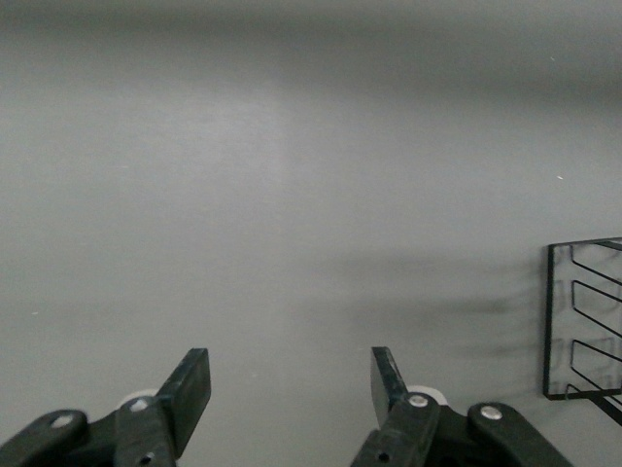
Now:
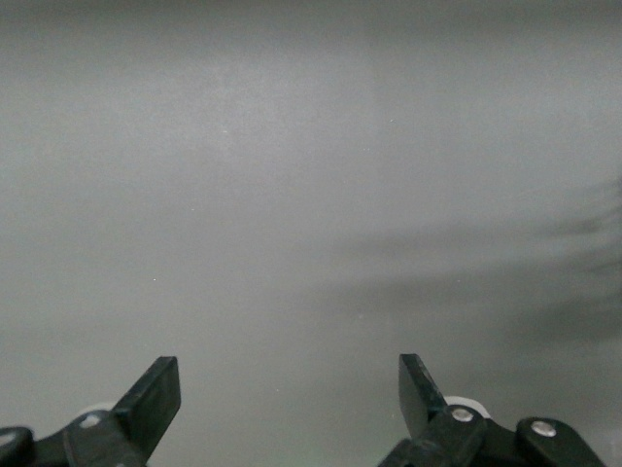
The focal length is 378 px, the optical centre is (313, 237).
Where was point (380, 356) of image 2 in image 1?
[272, 419]
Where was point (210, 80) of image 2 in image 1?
[114, 112]
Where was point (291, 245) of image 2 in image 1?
[185, 292]
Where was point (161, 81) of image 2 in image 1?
[63, 107]
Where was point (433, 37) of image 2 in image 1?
[349, 96]
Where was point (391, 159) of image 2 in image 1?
[296, 214]
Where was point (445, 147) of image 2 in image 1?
[354, 209]
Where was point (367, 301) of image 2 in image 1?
[262, 359]
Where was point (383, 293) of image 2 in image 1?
[279, 353]
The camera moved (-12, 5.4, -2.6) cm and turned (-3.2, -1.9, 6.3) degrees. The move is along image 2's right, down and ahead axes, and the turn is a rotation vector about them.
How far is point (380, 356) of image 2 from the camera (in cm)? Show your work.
Same point in image 1: (272, 419)
Lens distortion: small
Corrected for the turn = (272, 419) rotated by (3.2, 1.9, -6.3) degrees = (304, 396)
Shift in x = 304 - 380 = -76 px
Pixels from centre = 304 - 313 = -9 px
Depth = (focal length · move right - pixels from centre · move ahead) / shift = (378 · (-12) - (-9) · (-2.6)) / (-76) = (-4536 - 23.4) / (-76) = -4559.4 / (-76) = 60.0 cm
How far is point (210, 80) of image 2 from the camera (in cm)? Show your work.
Same point in image 1: (114, 112)
Lens distortion: small
Corrected for the turn = (114, 112) rotated by (3.2, 1.9, -6.3) degrees = (113, 113)
Shift in x = 113 - 210 = -97 px
Pixels from centre = 113 - 313 = -200 px
Depth = (focal length · move right - pixels from centre · move ahead) / shift = (378 · (-12) - (-200) · (-2.6)) / (-97) = (-4536 - 520) / (-97) = -5056 / (-97) = 52.1 cm
